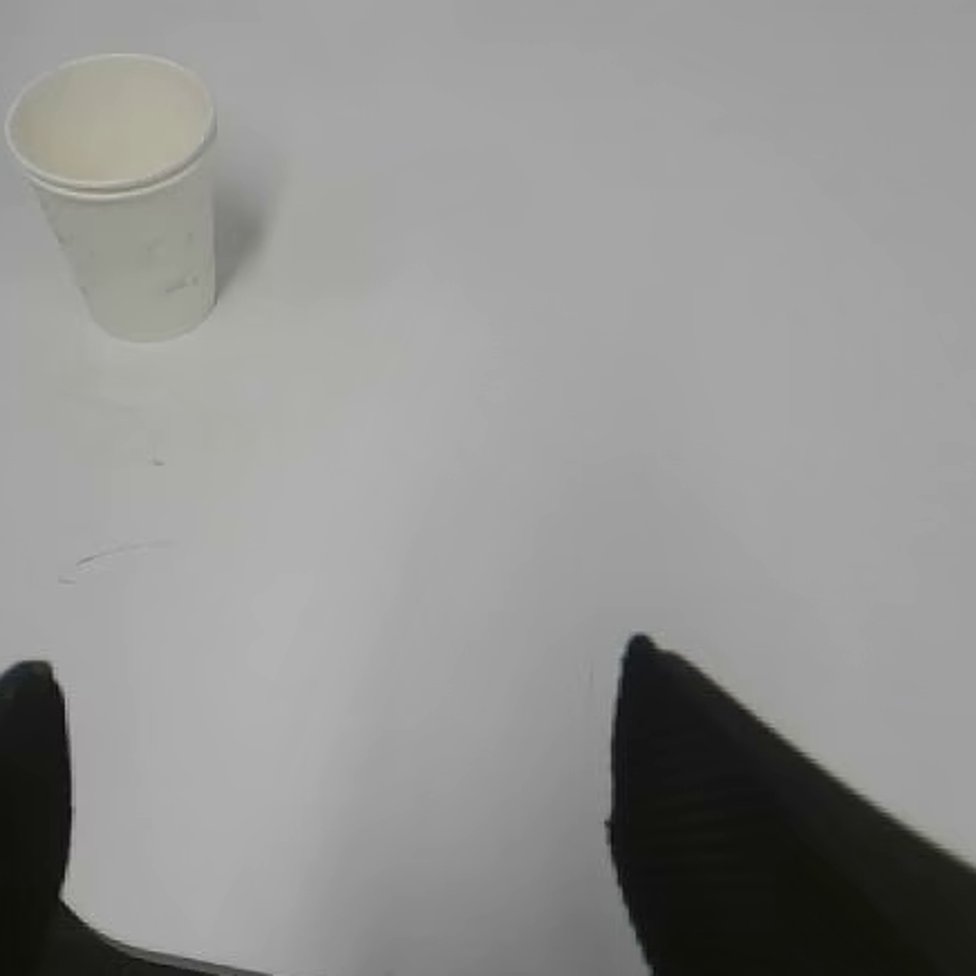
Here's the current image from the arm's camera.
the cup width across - 6 centimeters.
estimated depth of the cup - 36 centimeters.
